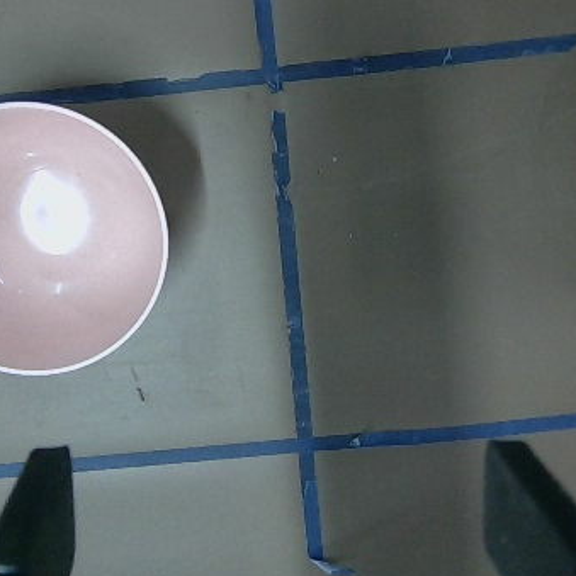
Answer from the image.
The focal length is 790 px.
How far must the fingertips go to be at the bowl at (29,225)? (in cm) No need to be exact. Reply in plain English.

The gap from the gripper tips to the bowl is around 35 cm.

